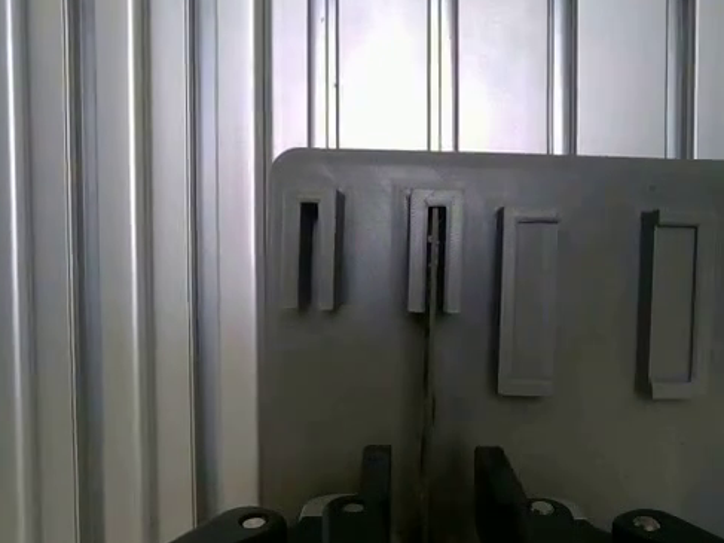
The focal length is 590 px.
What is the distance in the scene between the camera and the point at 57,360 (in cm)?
19.9

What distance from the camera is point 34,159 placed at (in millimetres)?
200

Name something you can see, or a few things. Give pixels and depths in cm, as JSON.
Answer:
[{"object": "grey holder plate", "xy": [362, 412], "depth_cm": 18.8}]

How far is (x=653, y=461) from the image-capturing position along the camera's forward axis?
0.183 meters

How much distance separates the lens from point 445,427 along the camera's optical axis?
18.7 cm

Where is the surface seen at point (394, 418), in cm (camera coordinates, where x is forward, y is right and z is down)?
(18.8, 1.1, 4.8)

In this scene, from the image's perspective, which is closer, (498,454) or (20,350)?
(498,454)

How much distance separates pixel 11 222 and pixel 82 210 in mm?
23

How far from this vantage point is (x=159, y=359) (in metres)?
0.198

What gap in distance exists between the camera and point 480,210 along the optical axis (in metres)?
0.185

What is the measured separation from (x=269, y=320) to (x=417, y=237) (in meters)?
0.058

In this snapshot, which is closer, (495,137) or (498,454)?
(498,454)

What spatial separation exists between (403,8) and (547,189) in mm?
76

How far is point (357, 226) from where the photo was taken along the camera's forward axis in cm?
18.8

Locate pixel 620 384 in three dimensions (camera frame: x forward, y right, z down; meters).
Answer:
(0.183, 0.083, 0.036)

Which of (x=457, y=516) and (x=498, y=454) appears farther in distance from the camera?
(x=457, y=516)

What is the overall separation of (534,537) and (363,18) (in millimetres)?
164

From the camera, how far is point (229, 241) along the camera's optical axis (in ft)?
0.645
